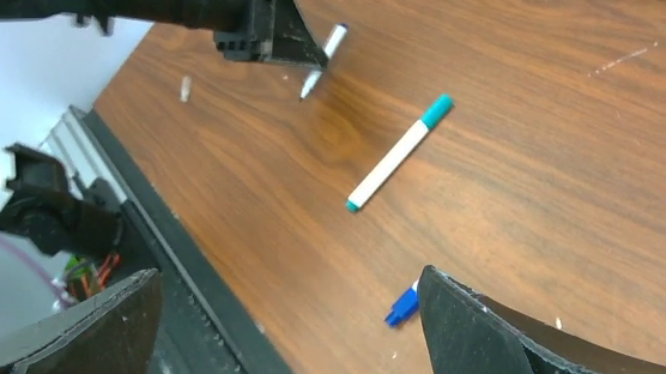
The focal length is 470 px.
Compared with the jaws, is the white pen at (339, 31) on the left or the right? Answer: Right, judging by the image.
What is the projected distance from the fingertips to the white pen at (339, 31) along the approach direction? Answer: 14.7 inches in the pointing direction.
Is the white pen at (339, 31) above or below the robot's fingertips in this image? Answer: In the image, the white pen at (339, 31) is above the robot's fingertips.
